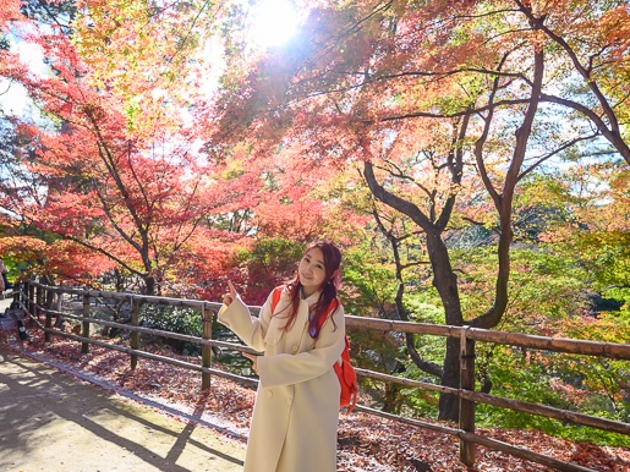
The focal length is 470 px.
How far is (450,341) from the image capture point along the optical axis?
7.74 metres

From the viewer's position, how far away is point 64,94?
7.21m

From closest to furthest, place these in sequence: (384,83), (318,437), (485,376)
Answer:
(318,437), (384,83), (485,376)

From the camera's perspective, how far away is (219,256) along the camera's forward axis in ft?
27.0

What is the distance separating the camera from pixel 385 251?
39.2ft

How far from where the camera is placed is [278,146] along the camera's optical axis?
704 centimetres

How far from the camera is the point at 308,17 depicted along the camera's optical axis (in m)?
5.38

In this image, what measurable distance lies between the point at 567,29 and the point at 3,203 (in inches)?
374

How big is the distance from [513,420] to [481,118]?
18.6 feet

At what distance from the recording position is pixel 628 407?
38.4ft

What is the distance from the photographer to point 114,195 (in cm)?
846

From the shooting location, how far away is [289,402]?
2.61 m

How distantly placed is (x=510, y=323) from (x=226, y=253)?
5.65 meters

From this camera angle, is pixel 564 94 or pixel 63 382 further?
pixel 564 94

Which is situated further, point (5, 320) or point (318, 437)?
point (5, 320)

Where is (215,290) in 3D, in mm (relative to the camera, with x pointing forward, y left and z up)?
(8804, 1874, -1017)

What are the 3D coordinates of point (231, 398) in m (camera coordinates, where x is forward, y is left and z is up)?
(5.80, 1.03, -1.99)

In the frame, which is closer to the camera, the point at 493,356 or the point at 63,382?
the point at 63,382

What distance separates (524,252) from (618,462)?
17.3 ft

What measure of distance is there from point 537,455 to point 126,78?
17.4 feet

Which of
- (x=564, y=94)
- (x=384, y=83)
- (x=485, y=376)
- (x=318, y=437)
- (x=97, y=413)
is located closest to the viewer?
(x=318, y=437)

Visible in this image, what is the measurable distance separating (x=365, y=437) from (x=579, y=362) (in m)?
6.44

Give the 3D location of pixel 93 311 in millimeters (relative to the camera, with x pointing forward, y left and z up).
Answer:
(14991, 7127, -2408)
